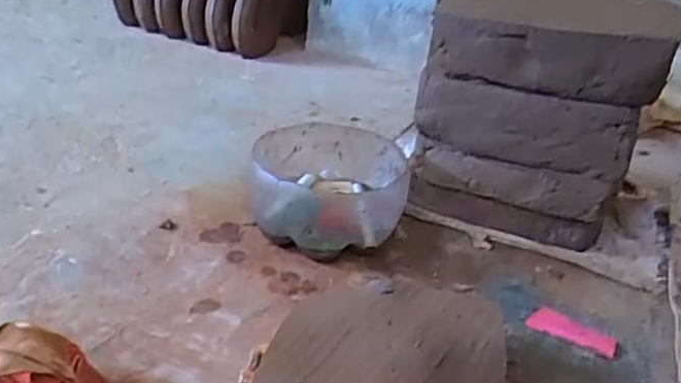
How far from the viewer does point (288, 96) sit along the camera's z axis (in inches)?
59.44

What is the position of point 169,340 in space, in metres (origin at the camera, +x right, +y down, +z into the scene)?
(-0.208, 0.180, 0.752)

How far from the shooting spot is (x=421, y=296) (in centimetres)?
76.6

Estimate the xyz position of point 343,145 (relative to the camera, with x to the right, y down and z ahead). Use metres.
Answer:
(0.003, -0.073, 1.058)

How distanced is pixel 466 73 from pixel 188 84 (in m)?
0.747

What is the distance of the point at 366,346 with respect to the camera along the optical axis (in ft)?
2.244

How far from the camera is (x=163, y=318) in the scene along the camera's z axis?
30.77 inches

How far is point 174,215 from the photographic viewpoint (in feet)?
3.199

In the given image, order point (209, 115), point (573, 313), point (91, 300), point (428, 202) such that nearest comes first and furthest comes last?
1. point (91, 300)
2. point (573, 313)
3. point (428, 202)
4. point (209, 115)

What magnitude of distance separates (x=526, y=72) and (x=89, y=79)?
3.191 ft

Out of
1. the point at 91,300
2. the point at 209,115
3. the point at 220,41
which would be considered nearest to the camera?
the point at 91,300

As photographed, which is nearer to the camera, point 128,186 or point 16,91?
point 128,186

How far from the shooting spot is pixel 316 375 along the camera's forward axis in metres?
0.633

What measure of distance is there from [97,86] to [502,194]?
2.954 ft

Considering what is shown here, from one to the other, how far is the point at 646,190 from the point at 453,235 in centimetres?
41.1

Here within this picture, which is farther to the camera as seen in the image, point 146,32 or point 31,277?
point 146,32

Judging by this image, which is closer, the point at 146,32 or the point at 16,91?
the point at 16,91

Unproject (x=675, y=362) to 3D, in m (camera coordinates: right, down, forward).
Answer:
(0.415, 0.215, 0.808)

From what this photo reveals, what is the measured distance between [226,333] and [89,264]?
0.784ft

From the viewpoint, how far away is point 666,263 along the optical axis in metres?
1.007

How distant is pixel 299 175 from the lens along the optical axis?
1.076 m

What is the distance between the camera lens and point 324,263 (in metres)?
0.906

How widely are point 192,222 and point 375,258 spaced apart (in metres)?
0.284
